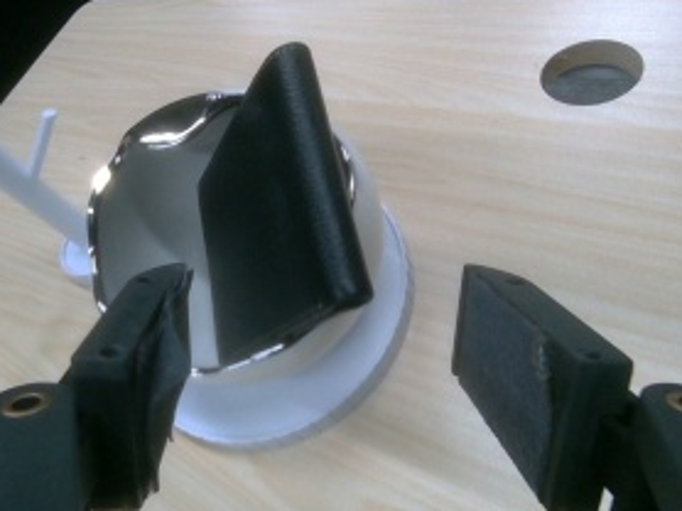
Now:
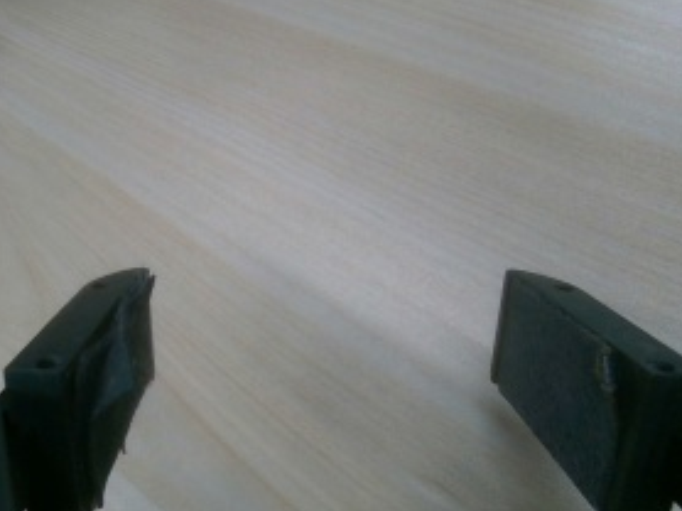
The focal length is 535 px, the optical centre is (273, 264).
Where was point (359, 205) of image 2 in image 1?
out of view
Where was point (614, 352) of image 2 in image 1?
on the gripper
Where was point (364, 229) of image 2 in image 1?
out of view
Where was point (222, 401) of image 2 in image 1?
out of view
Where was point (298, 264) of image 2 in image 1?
out of view
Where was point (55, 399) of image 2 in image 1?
on the gripper
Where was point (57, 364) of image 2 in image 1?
on the gripper
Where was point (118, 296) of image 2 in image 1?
on the gripper
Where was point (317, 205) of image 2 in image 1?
out of view
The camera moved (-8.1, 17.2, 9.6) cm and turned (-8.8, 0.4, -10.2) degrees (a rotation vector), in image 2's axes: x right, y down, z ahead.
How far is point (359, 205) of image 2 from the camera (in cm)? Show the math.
In image 1: out of view, so can't triangulate
Estimated depth ≈ 14.6 cm
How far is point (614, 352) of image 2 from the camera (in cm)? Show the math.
In image 1: it moves with the camera, so can't triangulate
Estimated depth ≈ 6.9 cm
